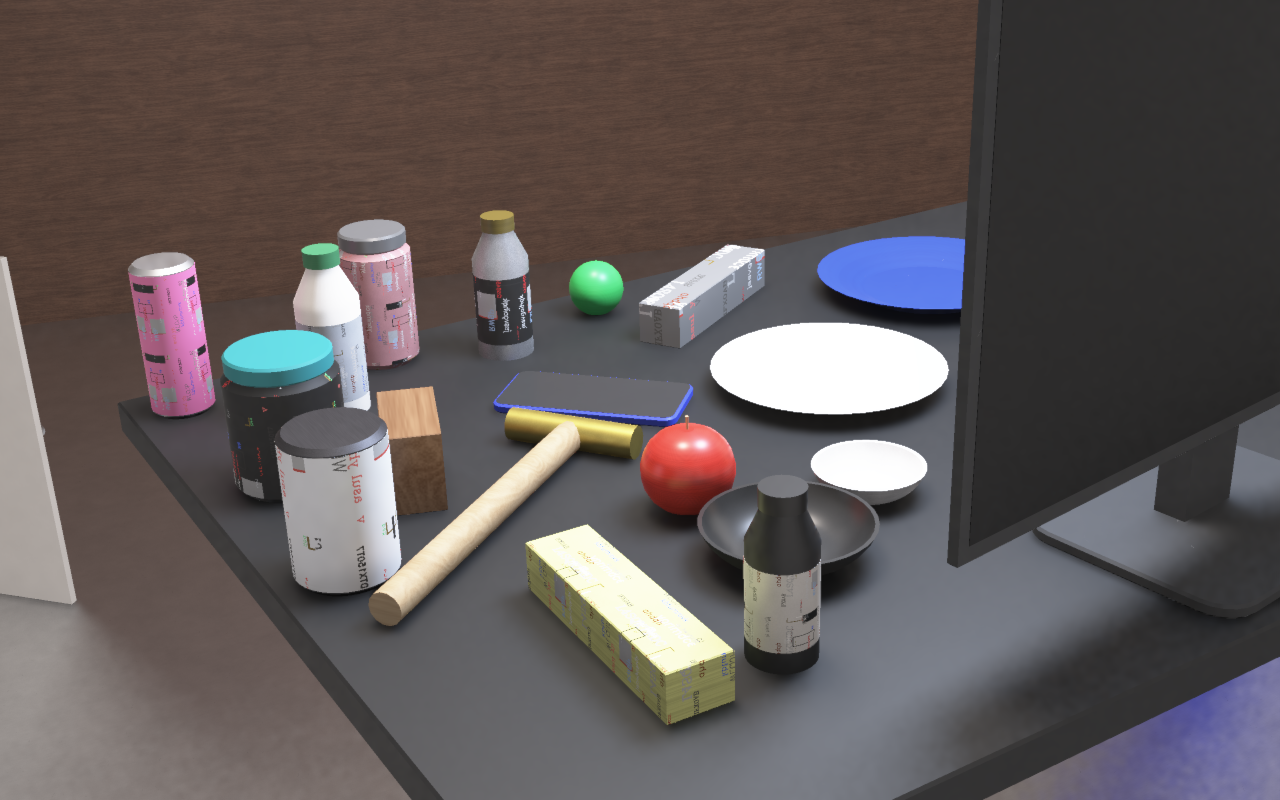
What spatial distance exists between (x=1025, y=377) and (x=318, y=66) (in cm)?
353.7

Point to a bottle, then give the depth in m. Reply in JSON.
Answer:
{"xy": [334, 318], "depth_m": 1.281}

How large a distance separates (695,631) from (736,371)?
0.456m

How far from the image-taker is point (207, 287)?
429.8 cm

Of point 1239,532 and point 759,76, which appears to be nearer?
point 1239,532

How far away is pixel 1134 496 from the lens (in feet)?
3.696

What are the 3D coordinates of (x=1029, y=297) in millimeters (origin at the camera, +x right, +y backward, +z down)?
(218, -876, -57)

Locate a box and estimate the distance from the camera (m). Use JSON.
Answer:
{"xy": [631, 624], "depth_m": 0.942}

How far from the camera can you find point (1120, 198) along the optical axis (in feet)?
2.963

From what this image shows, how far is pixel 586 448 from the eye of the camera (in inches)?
48.56

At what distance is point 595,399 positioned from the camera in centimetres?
131.9

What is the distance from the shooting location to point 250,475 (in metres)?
1.171

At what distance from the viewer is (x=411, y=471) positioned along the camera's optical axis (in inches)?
45.00

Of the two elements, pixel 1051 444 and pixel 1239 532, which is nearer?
pixel 1051 444

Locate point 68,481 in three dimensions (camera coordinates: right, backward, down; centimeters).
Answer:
(-121.5, -332.3, 17.3)

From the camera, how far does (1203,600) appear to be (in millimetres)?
996

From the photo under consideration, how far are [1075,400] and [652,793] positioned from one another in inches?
13.51

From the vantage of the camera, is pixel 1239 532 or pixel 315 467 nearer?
pixel 315 467

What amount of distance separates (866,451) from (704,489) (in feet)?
0.506
